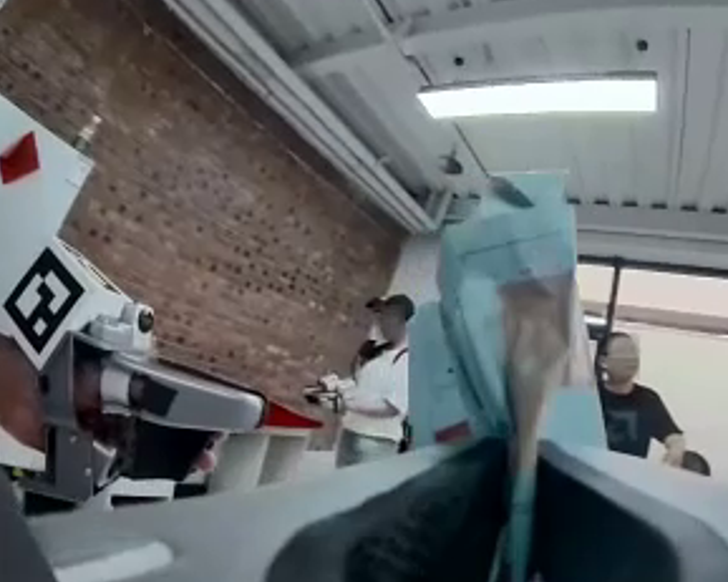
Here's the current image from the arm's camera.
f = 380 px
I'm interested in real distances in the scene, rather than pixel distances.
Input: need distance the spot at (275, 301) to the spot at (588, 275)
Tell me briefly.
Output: That's roughly 258 centimeters.
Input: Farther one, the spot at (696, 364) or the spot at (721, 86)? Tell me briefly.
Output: The spot at (696, 364) is the farther one.
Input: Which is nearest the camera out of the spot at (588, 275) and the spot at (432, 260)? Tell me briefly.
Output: It looks like the spot at (588, 275) is nearer.
